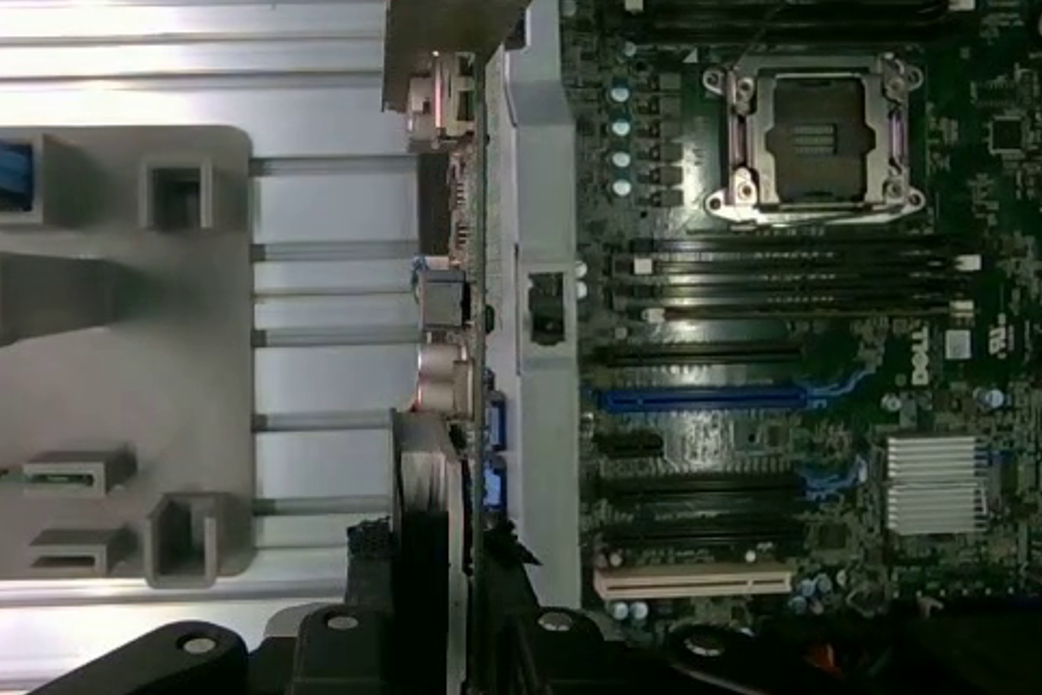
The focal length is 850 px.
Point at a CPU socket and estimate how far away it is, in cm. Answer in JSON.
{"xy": [816, 124], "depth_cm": 38.1}
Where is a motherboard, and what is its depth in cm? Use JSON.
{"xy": [831, 288], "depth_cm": 38.5}
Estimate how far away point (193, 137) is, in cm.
39.1
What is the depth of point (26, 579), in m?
0.383
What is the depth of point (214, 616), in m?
0.401
